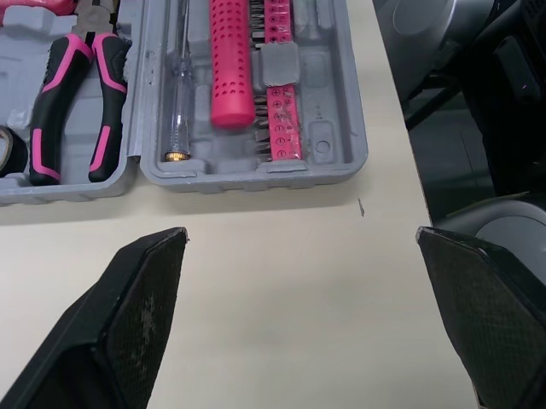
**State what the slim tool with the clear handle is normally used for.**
It is normally used for turning screws.

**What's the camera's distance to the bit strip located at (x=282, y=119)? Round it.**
Around 19 cm.

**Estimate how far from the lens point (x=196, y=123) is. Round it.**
Around 20 cm.

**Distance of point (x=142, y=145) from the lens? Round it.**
Around 18 cm.

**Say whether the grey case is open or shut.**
Open

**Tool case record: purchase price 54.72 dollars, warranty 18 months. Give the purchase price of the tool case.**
54.72 dollars

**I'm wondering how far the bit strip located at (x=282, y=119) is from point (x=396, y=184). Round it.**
Around 7 cm.

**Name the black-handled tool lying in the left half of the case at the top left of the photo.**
It is a pair of pliers with black and pink handles.

